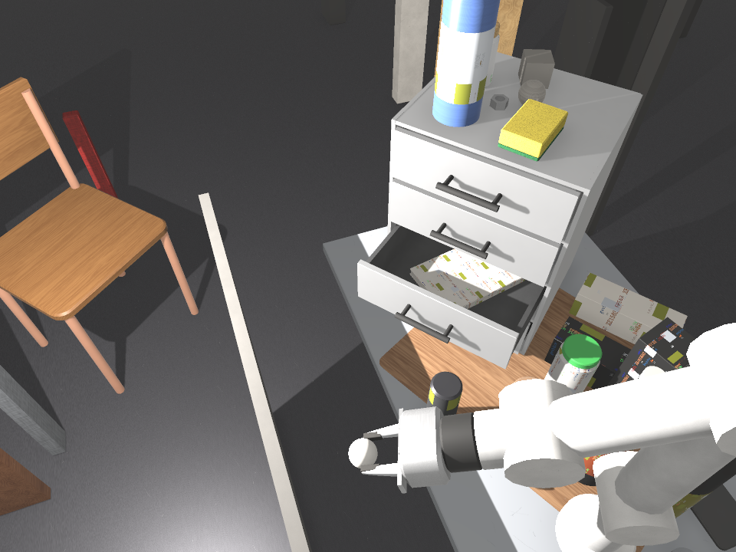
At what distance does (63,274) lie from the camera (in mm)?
1624

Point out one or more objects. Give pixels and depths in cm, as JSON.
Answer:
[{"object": "jar", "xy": [576, 363], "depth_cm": 92.5}, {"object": "sponge", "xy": [532, 129], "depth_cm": 81.1}]

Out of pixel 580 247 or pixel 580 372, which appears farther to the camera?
pixel 580 247

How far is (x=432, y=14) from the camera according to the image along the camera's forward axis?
367.9 centimetres

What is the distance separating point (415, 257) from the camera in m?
1.112

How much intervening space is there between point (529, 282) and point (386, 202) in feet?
4.879

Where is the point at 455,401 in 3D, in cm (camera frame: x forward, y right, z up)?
(90.3, 14.2, -20.4)

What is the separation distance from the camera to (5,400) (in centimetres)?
147.9

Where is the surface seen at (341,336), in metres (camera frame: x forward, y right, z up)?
(2.031, -0.097, -0.223)

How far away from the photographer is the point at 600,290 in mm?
1120

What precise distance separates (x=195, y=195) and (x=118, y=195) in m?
0.354

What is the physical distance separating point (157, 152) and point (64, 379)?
126.1 cm

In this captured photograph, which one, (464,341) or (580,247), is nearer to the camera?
(464,341)

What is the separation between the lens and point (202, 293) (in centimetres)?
216.3

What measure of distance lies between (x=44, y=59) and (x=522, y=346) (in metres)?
3.448

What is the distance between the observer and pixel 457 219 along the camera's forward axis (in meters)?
0.934

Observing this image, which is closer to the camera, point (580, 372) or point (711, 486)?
point (711, 486)

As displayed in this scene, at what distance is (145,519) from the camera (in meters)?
1.621
